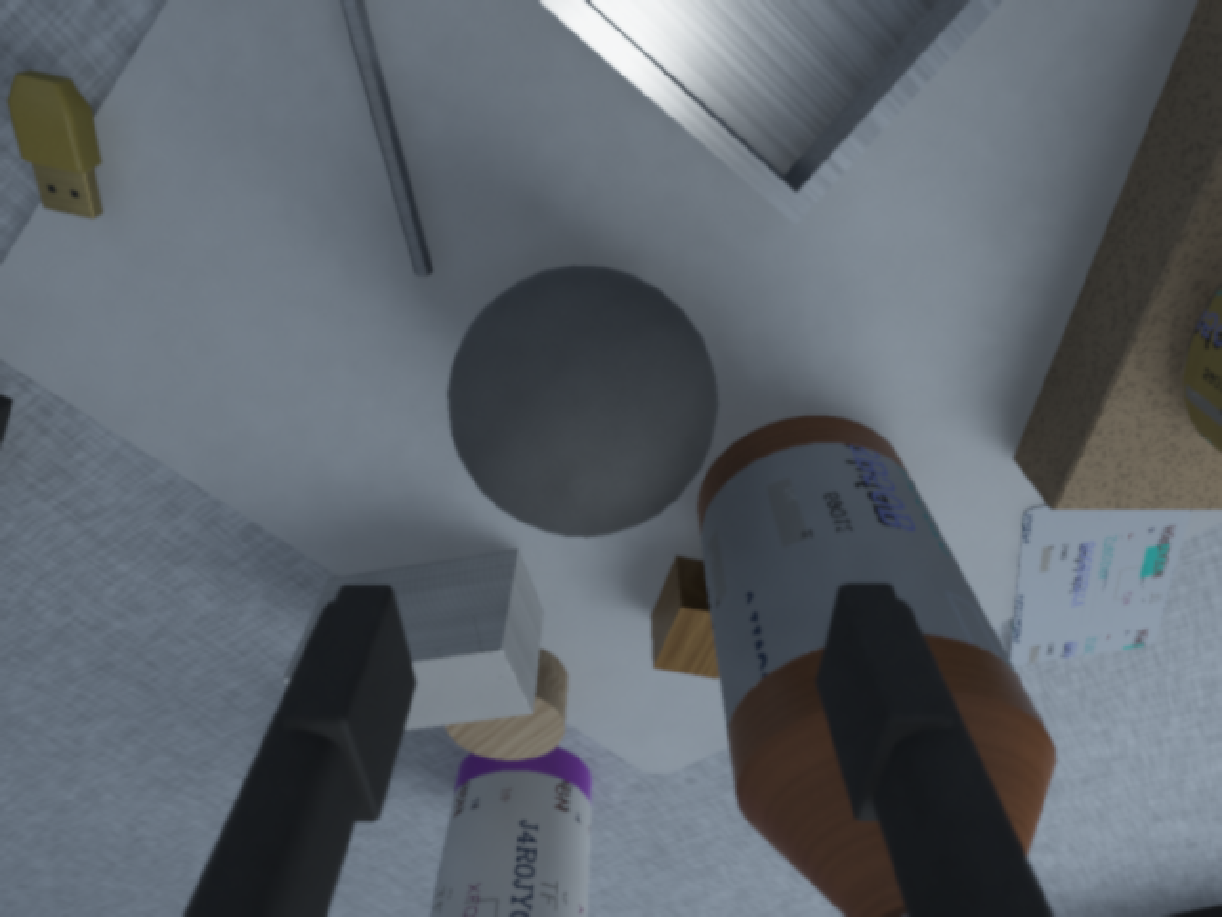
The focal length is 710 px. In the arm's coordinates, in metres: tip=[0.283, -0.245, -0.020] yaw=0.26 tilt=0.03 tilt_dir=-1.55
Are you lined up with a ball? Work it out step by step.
Ball: pixel (583, 402)
Spot straight below the gripper: (616, 446)
Offset right in the image ≈ -0.007 m
Offset up in the image ≈ 0.009 m
Image right, in the arm's axes = (cos(yaw), sin(yaw)) = (cos(0.26), sin(0.26)) = (0.966, 0.257)
Image up, in the arm's axes = (-sin(yaw), cos(yaw)) = (-0.257, 0.966)
Move = offset right · image right + offset up · image up = -0.007 · (0.966, 0.257) + 0.009 · (-0.257, 0.966) = (-0.009, 0.007) m
Target = tip + move = (0.283, -0.245) + (-0.009, 0.007) = (0.274, -0.238) m
Length of the move = √((-0.009)² + 0.007²) = 0.011 m
Lined up (within 0.02 m)? 0.011 < 0.02, so yes
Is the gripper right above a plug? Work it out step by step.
Plug: pixel (58, 142)
Spot straight below the gripper: (616, 446)
Offset right in the image ≈ -0.130 m
Offset up in the image ≈ 0.047 m
Image right, in the arm's axes = (cos(yaw), sin(yaw)) = (cos(0.26), sin(0.26)) = (0.966, 0.257)
Image up, in the arm's axes = (-sin(yaw), cos(yaw)) = (-0.257, 0.966)
Move = offset right · image right + offset up · image up = -0.130 · (0.966, 0.257) + 0.047 · (-0.257, 0.966) = (-0.138, 0.012) m
Target = tip + move = (0.283, -0.245) + (-0.138, 0.012) = (0.145, -0.233) m
Length of the move = √((-0.138)² + 0.012²) = 0.139 m
Lined up (within 0.02 m)? 0.139 ≥ 0.02, so no
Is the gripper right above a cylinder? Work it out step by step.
Cylinder: pixel (526, 728)
Spot straight below the gripper: (616, 446)
Offset right in the image ≈ -0.036 m
Offset up in the image ≈ -0.165 m
Image right, in the arm's axes = (cos(yaw), sin(yaw)) = (cos(0.26), sin(0.26)) = (0.966, 0.257)
Image up, in the arm's axes = (-sin(yaw), cos(yaw)) = (-0.257, 0.966)
Move = offset right · image right + offset up · image up = -0.036 · (0.966, 0.257) + (-0.165) · (-0.257, 0.966) = (0.008, -0.169) m
Target = tip + move = (0.283, -0.245) + (0.008, -0.169) = (0.291, -0.414) m
Length of the move = √(0.008² + (-0.169)²) = 0.169 m
Lined up (within 0.02 m)? 0.169 ≥ 0.02, so no
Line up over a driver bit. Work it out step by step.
Driver bit: pixel (386, 132)
Spot straight below the gripper: (616, 446)
Offset right in the image ≈ -0.055 m
Offset up in the image ≈ 0.049 m
Image right, in the arm's axes = (cos(yaw), sin(yaw)) = (cos(0.26), sin(0.26)) = (0.966, 0.257)
Image up, in the arm's axes = (-sin(yaw), cos(yaw)) = (-0.257, 0.966)
Move = offset right · image right + offset up · image up = -0.055 · (0.966, 0.257) + 0.049 · (-0.257, 0.966) = (-0.066, 0.033) m
Target = tip + move = (0.283, -0.245) + (-0.066, 0.033) = (0.217, -0.212) m
Length of the move = √((-0.066)² + 0.033²) = 0.074 m
Lined up to begin with (within 0.02 m)? 0.074 ≥ 0.02, so no
